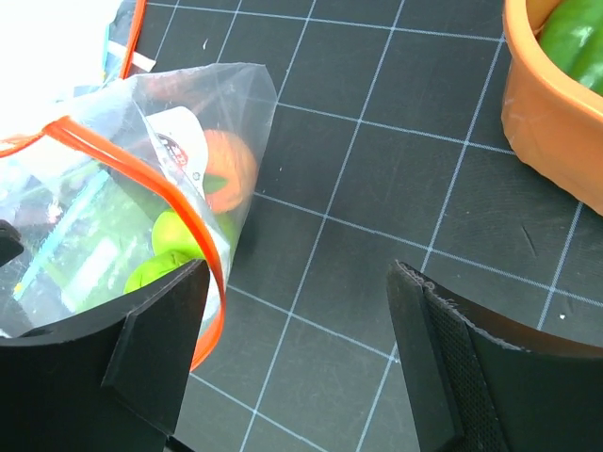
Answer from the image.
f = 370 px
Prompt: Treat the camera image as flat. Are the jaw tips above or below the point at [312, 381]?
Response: Above.

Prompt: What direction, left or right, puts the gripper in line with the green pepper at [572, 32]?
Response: Right.

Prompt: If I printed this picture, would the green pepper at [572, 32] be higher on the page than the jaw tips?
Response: Yes.

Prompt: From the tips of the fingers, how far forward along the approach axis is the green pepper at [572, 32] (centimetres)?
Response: 18.5 centimetres.

